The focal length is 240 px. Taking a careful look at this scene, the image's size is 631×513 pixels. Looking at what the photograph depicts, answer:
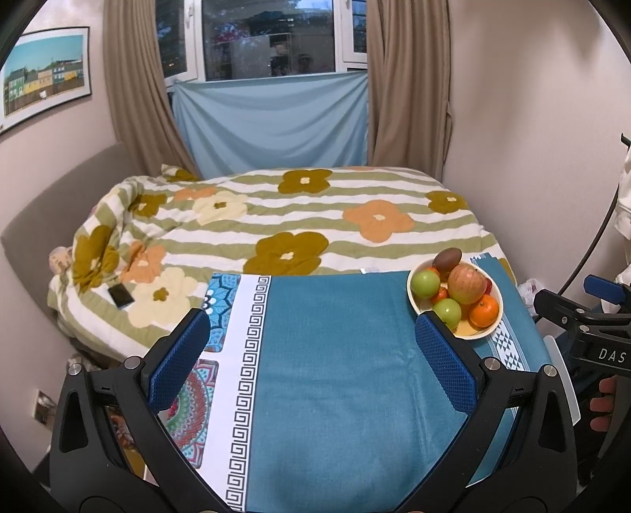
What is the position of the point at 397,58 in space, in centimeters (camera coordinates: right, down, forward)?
(48.3, -105.3, 103.8)

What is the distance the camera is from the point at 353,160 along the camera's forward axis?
1622mm

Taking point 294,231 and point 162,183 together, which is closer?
point 294,231

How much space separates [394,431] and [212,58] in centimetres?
184.7

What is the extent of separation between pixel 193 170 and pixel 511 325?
1828mm

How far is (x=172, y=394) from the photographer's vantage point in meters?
0.064

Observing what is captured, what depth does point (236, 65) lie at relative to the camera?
46.78 inches

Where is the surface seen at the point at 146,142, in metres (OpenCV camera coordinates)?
(-1.154, -0.687, 1.281)

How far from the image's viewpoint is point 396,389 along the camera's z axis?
28.4cm

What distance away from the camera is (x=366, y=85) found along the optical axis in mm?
1301

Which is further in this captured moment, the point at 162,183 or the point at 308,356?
the point at 162,183

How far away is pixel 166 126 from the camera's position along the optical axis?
4.068ft

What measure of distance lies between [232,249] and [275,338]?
550mm

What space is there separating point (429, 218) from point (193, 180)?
1423 millimetres

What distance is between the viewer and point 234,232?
925mm

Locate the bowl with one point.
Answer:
(498, 312)

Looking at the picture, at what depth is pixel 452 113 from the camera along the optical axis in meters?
1.161

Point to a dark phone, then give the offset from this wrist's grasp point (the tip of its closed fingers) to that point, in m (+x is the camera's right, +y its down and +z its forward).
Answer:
(121,296), offset (-0.677, 0.159, 0.512)

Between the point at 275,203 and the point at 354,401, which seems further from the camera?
the point at 275,203

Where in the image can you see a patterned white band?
(245, 355)
